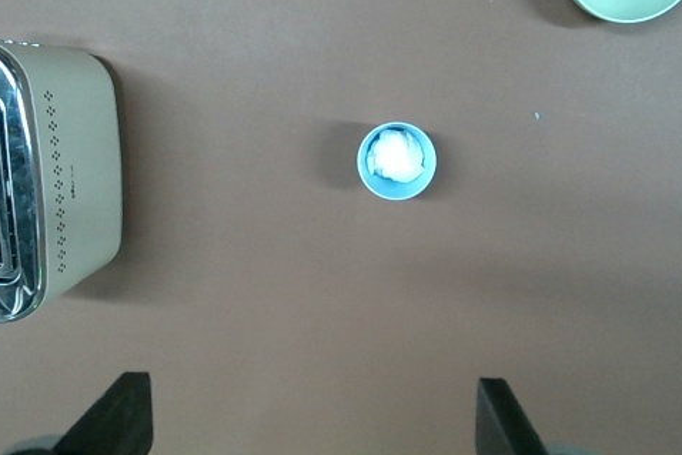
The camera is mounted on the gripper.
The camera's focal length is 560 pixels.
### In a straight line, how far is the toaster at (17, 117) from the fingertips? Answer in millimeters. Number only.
418

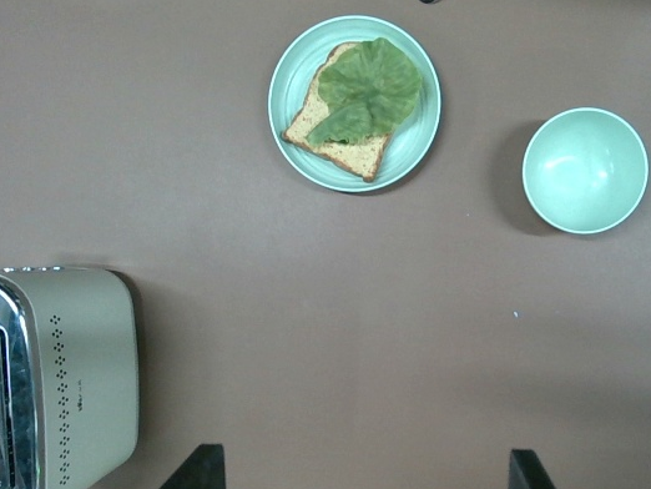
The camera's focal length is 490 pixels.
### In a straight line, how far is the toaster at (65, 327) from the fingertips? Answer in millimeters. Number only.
442

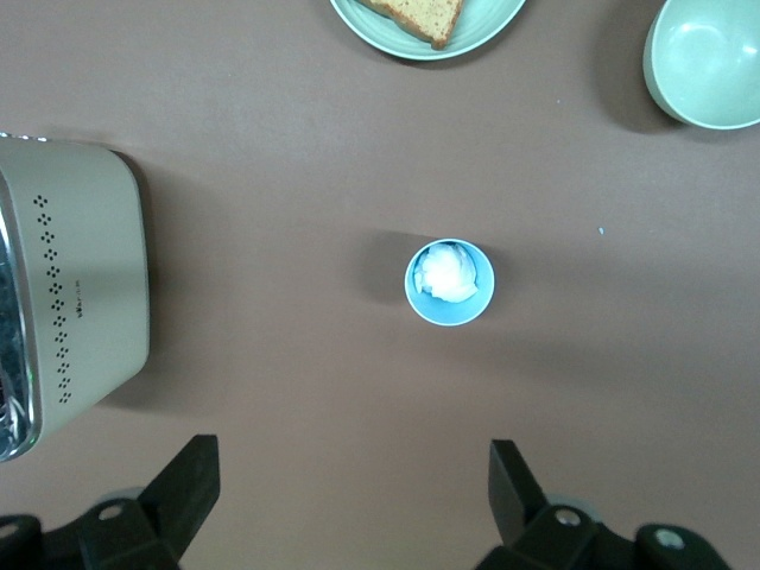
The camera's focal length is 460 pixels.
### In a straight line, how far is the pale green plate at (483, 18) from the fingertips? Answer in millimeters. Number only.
409

